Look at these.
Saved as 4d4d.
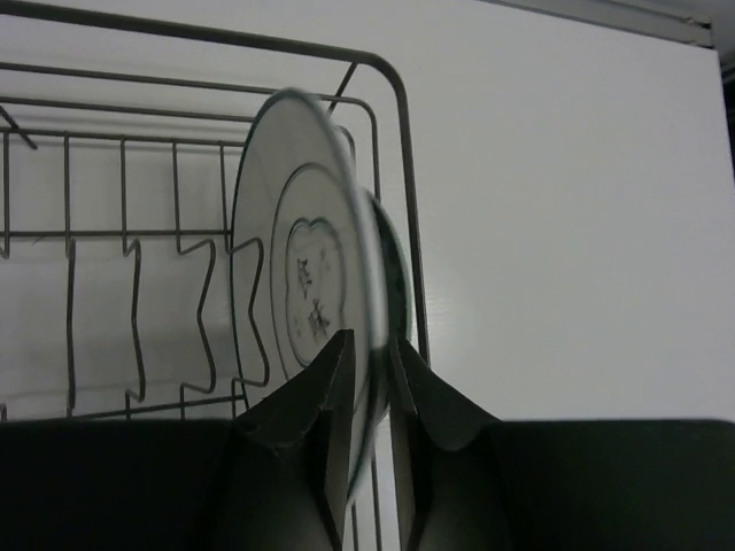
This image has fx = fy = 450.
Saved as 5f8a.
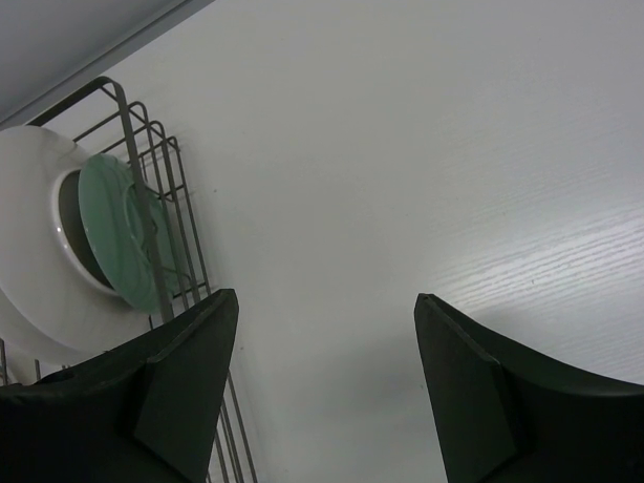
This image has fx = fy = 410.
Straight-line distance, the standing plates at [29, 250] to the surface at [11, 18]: 409 mm.
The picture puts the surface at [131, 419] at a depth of 72 mm.
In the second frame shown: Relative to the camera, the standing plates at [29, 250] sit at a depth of 291 mm.
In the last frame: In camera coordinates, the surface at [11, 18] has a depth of 520 mm.
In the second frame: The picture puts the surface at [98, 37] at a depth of 569 mm.
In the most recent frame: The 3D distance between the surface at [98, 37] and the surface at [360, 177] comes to 449 mm.
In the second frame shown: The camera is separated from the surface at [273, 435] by 378 mm.
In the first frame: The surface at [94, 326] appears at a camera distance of 287 mm.
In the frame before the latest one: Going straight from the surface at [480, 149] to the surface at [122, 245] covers 299 mm.
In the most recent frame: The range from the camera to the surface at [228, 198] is 438 mm.
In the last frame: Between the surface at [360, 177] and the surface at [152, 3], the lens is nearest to the surface at [360, 177].
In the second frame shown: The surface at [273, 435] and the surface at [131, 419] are 340 mm apart.
